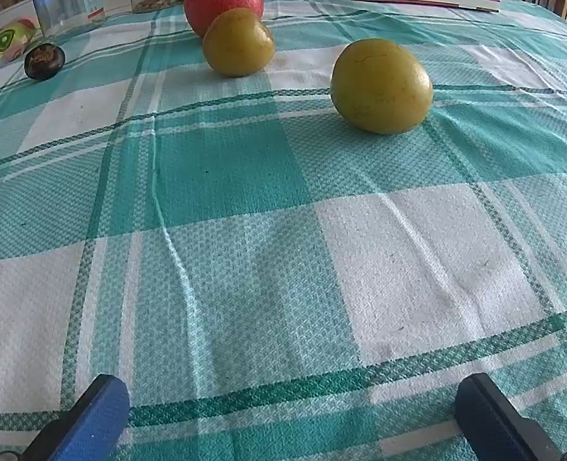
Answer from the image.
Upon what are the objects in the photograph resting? The objects are resting on a flat surface covered with a cloth.
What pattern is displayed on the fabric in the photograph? The fabric displays a checked pattern with intersecting stripes.
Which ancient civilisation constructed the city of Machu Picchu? The Inca civilisation
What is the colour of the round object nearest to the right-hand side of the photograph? The round object is a yellowish-green colour.
How much distance separates the camera from the apple at (222, 2)? 27.5 centimeters
